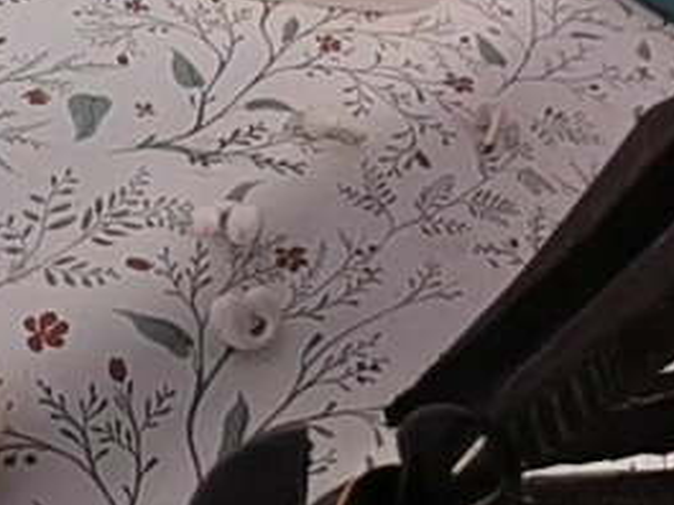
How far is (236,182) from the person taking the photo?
0.370 m

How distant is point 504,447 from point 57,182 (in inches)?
10.68

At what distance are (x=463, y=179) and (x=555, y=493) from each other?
30.0 centimetres

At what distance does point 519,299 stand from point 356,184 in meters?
0.251

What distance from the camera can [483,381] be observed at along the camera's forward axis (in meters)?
0.147

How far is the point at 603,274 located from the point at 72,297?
0.704 ft

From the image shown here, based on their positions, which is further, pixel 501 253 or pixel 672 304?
pixel 501 253

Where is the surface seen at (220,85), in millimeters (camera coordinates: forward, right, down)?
(413, -55, -81)

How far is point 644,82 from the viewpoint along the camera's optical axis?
1.791ft

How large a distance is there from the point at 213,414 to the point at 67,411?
49 millimetres

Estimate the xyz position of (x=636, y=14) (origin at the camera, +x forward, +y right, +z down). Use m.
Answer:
(0.618, 0.230, -0.176)

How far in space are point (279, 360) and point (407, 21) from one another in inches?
10.53

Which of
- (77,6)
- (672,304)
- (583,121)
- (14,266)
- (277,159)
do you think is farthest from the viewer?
(583,121)

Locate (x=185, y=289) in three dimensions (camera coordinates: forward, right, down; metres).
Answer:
(0.323, -0.057, 0.014)

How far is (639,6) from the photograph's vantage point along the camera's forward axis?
63.3 cm

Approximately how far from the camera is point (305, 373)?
314mm

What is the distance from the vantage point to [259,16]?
0.464m

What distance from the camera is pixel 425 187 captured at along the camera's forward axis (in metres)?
0.405

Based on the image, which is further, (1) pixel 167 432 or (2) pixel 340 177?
(2) pixel 340 177

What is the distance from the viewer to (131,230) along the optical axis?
1.098 ft

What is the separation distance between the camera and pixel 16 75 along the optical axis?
14.80 inches

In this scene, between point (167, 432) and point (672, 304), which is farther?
point (167, 432)

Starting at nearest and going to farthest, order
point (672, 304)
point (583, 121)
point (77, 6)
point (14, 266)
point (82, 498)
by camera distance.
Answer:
point (672, 304) < point (82, 498) < point (14, 266) < point (77, 6) < point (583, 121)
